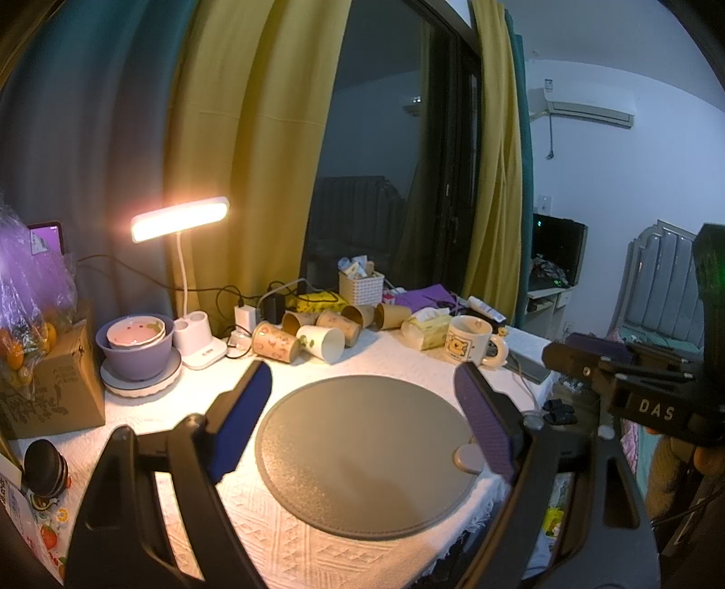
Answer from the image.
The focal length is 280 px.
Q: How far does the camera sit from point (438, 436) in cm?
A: 35.7 centimeters
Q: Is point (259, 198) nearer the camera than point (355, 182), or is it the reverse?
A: Point (259, 198)
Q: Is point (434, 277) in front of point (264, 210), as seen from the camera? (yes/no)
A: No
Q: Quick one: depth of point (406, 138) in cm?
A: 111.0 centimeters
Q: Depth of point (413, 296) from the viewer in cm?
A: 83.8 centimeters
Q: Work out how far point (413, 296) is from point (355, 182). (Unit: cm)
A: 45.7 centimeters
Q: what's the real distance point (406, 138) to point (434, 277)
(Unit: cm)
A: 68.2 centimeters
